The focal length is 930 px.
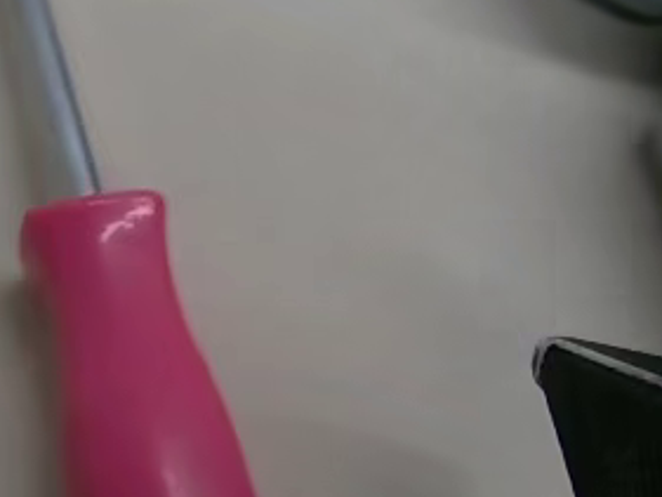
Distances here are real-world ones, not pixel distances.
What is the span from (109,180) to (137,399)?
3.8cm

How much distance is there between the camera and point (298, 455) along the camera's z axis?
0.112 meters

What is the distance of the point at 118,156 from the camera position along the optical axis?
126 millimetres

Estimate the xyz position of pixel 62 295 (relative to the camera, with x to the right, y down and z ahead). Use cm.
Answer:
(-3.1, 0.5, 10.4)

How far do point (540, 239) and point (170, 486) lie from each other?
0.067 meters

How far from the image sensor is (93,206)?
10.7 centimetres

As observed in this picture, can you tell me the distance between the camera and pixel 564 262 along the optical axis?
135mm

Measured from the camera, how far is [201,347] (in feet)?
0.381

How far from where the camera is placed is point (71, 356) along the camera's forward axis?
101 millimetres

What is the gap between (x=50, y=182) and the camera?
0.119 m

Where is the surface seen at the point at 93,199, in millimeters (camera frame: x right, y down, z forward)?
(-28, -6, 108)

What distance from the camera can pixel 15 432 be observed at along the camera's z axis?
0.104m

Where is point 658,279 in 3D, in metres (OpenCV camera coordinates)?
(0.045, 0.005, 0.138)

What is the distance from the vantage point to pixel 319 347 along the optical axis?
0.120 meters
